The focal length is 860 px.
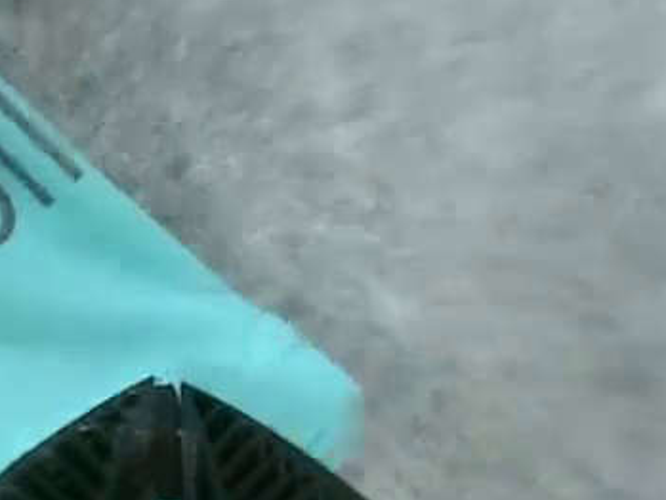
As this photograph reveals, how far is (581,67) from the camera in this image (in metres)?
0.181

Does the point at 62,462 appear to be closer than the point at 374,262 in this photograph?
Yes

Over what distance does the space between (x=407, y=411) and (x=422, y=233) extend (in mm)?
36

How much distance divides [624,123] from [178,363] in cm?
10.2

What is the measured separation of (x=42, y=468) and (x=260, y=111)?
3.41 inches

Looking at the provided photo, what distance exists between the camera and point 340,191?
6.82 inches

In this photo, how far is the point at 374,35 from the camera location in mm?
172

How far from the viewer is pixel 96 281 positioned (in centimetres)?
14.6

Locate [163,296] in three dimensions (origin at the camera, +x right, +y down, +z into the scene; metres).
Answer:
(-0.030, 0.008, 0.150)

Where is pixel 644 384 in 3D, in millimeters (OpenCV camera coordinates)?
(66, 29, 195)

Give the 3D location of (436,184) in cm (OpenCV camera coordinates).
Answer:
(2.0, -1.3, 17.4)

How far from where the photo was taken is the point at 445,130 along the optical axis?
0.175 metres

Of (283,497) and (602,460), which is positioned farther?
(602,460)

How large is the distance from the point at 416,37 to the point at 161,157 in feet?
0.180

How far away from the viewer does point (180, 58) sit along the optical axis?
0.160m

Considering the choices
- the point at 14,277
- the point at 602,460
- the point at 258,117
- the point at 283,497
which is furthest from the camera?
the point at 602,460

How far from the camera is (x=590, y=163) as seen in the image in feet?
0.601

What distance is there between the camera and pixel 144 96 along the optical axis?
0.159 m

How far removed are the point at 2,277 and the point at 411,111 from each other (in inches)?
3.30

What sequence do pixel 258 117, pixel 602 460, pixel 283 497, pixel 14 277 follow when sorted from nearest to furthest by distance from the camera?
pixel 283 497 < pixel 14 277 < pixel 258 117 < pixel 602 460

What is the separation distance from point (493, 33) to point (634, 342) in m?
0.072

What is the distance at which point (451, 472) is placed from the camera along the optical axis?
0.599 ft

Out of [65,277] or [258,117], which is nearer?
[65,277]
